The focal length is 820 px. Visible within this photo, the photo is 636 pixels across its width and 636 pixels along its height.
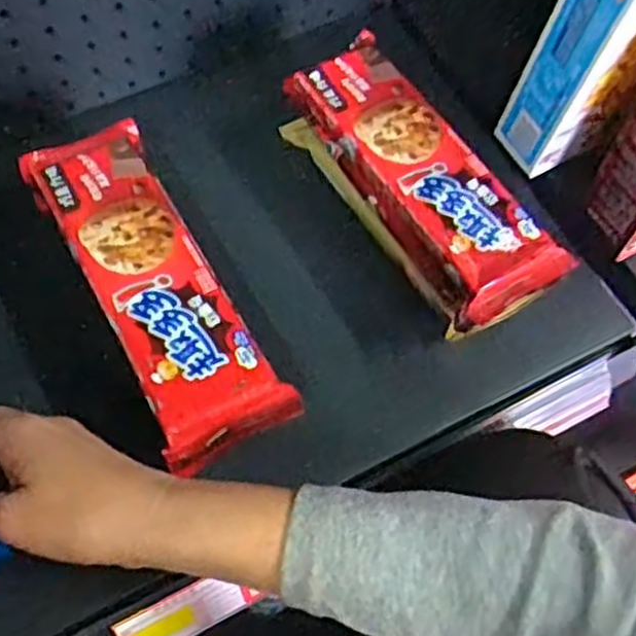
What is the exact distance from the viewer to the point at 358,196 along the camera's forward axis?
22.27 inches

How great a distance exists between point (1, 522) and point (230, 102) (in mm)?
383

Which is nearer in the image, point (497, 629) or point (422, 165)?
point (497, 629)

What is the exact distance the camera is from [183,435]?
0.445 m

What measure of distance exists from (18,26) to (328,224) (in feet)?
0.802

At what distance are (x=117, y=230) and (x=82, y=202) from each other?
31mm

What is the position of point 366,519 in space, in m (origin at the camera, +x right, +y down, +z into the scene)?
(0.022, 0.094, 0.380)

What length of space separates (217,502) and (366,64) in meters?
0.325

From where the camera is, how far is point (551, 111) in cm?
56.7

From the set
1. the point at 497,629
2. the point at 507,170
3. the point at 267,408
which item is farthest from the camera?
the point at 507,170

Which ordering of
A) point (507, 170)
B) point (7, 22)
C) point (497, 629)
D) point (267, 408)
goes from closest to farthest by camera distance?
point (497, 629) → point (267, 408) → point (7, 22) → point (507, 170)

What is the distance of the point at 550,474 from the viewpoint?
0.513 meters

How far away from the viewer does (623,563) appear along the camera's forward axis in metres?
0.364

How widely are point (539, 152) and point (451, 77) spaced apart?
12.5 centimetres

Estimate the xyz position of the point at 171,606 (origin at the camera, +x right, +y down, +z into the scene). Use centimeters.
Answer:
(-8.8, 17.3, 48.3)

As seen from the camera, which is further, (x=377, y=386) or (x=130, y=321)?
(x=377, y=386)

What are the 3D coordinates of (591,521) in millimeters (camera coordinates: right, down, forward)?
(127, 95, 387)

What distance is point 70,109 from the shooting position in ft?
1.977

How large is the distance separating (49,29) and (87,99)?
7.2 cm

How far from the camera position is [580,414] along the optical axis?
1.984ft

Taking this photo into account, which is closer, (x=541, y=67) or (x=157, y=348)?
(x=157, y=348)

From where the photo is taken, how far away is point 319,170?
1.966 feet

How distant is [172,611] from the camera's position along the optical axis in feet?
1.585
